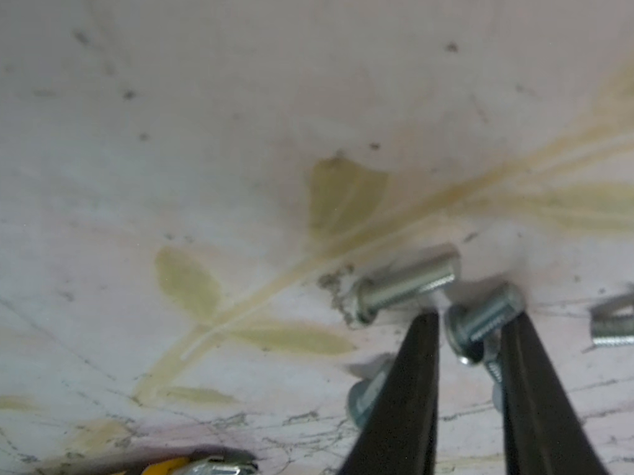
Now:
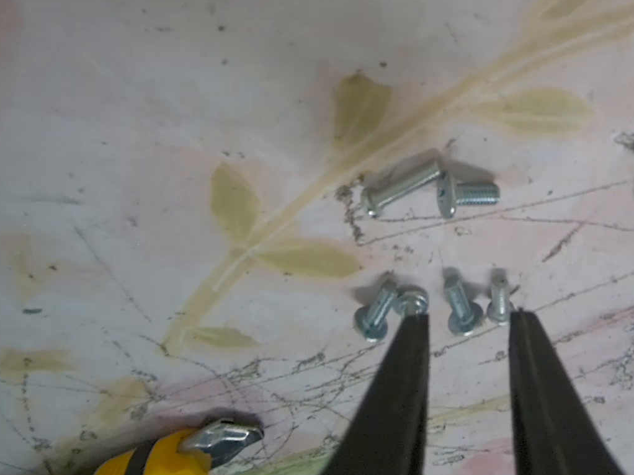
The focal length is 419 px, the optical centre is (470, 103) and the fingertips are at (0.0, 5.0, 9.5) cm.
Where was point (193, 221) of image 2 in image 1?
[141, 298]
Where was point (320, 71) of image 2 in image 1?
[283, 151]
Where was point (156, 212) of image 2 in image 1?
[93, 289]
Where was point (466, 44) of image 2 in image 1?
[501, 124]
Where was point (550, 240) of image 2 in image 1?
[594, 335]
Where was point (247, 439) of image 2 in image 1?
out of view
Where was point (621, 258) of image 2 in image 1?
out of view
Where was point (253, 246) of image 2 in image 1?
[221, 324]
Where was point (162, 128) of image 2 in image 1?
[77, 209]
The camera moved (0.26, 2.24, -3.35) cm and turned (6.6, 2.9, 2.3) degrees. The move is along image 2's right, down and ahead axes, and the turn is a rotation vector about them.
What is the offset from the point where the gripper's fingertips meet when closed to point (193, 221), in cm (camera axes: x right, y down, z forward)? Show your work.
Same point in image 1: (141, 298)
Lens distortion: small
With the camera's turn undone = (141, 298) rotated by (-6.6, -2.9, -2.3) degrees = (91, 386)
Shift in y = 386 − 221 = 165 px
Pixels from centre = 386 − 103 = 283 px
Depth = (focal length × move down − pixels from centre × move ahead) ÷ shift = (419 × 2.24 − 283 × (-3.35)) ÷ 165 = (938.56 − (-948.05)) ÷ 165 = 1886.61 ÷ 165 = 11.4 cm
Right of the camera ≈ -7.5 cm
Down from the camera ≈ 3.0 cm
Offset = (right, down, depth) − fingertips = (-7.5, 3.0, 11.4) − (0.0, 5.0, 9.5) = (-7.5, -2.0, 1.9) cm
If I closed now, would that point be between the fingertips? no
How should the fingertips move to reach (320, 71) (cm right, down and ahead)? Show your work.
Same point in image 1: (283, 151)
Lens distortion: small
With the camera's turn undone = (283, 151) rotated by (-6.6, -2.9, -2.3) degrees = (256, 211)
Shift in y = 211 − 71 = 140 px
Pixels from centre = 211 − 103 = 108 px
Depth = (focal length × move down − pixels from centre × move ahead) ÷ shift = (419 × 2.24 − 108 × (-3.35)) ÷ 140 = (938.56 − (-361.8)) ÷ 140 = 1300.36 ÷ 140 = 9.3 cm
Right of the camera = (x − centre x) × depth ÷ focal length = (320 − 470) × 9.3 ÷ 419 = -3.3 cm
Down from the camera = (y − centre y) × depth ÷ focal length = (71 − 103) × 9.3 ÷ 419 = -0.7 cm
Offset = (right, down, depth) − fingertips = (-3.3, -0.7, 9.3) − (0.0, 5.0, 9.5) = (-3.3, -5.7, -0.2) cm
If I closed now, would that point be between the fingertips? no
